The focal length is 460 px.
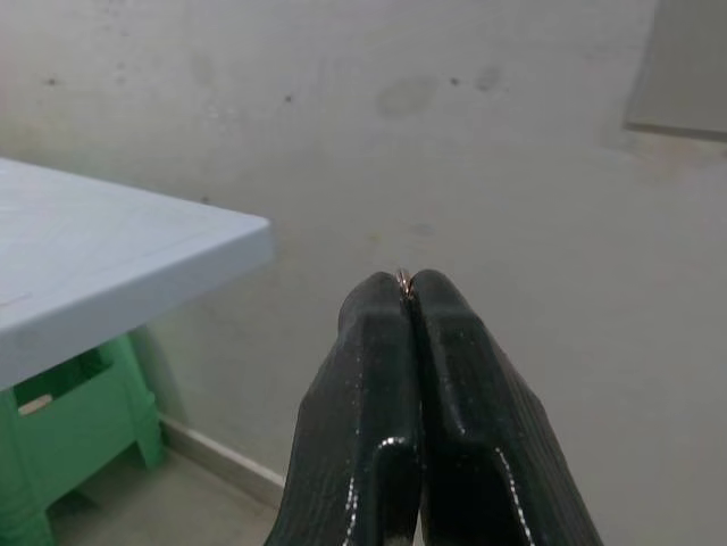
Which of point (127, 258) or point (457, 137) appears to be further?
point (457, 137)

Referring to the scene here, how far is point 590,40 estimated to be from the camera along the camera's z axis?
43.2 centimetres

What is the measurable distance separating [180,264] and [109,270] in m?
0.053

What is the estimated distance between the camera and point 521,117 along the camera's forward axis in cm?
48.8

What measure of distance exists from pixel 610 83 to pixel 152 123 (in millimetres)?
724

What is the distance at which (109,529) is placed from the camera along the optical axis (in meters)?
0.905

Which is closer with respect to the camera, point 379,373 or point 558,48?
point 379,373

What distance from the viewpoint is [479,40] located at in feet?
1.588

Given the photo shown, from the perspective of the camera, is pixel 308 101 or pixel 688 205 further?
pixel 308 101

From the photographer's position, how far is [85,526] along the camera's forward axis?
912 millimetres

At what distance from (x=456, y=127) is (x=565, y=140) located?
0.119 m

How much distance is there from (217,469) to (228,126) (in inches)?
28.89

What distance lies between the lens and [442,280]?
93mm

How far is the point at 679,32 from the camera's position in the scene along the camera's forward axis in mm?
397

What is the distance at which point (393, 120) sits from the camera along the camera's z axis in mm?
567

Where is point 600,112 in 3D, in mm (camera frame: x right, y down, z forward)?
(230, -148, 447)

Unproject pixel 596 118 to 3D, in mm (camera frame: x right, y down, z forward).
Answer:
(229, -143, 451)
